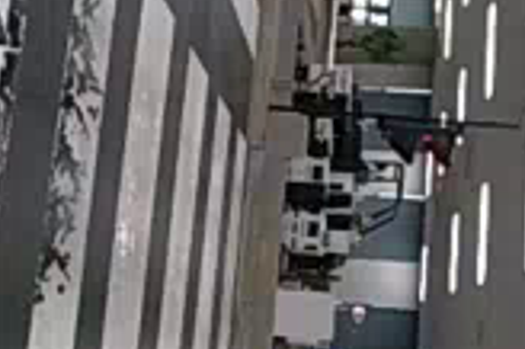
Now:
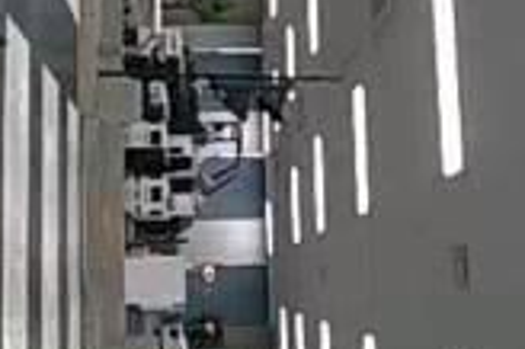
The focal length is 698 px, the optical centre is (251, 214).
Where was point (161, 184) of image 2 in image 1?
[319, 219]
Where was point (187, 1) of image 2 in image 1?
[359, 40]
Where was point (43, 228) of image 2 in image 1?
[203, 254]
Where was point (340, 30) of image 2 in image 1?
[519, 76]
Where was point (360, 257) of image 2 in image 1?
[523, 316]
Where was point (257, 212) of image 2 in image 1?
[413, 256]
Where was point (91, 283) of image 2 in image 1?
[242, 311]
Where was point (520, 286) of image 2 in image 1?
out of view
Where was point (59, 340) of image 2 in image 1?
out of view
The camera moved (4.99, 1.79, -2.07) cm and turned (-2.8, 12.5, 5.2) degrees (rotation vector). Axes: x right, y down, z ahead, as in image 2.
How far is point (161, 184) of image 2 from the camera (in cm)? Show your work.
Same point in image 1: (319, 219)
Lens distortion: small
Without the rotation = (319, 219) rotated by (2.8, -12.5, -5.2) degrees = (165, 185)
Parallax in x = 165 - 161 = 4 px, too small to triangulate
Depth ≈ 931.9 cm
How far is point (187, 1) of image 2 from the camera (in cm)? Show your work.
Same point in image 1: (359, 40)
Lens distortion: small
Without the rotation = (359, 40) rotated by (2.8, -12.5, -5.2) degrees = (189, 2)
Parallax in x = 189 - 187 = 2 px, too small to triangulate
Depth ≈ 1368.1 cm
